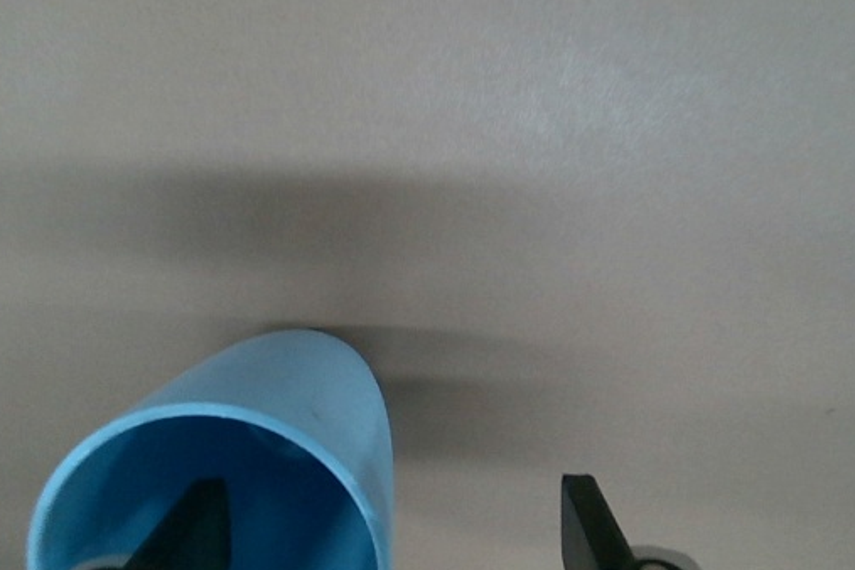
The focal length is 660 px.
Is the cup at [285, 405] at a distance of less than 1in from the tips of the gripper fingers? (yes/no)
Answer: no
